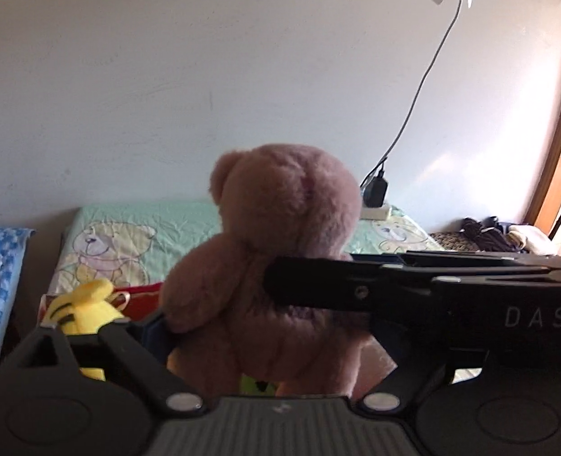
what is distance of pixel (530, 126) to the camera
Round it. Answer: About 102 centimetres from the camera.
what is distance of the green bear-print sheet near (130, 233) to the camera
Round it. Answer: About 57 centimetres from the camera.
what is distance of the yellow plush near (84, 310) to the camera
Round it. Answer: About 18 centimetres from the camera.
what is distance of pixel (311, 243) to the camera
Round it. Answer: About 13 centimetres from the camera.
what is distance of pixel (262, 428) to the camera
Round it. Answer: About 5 centimetres from the camera.
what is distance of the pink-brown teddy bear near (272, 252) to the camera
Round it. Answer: About 13 centimetres from the camera.
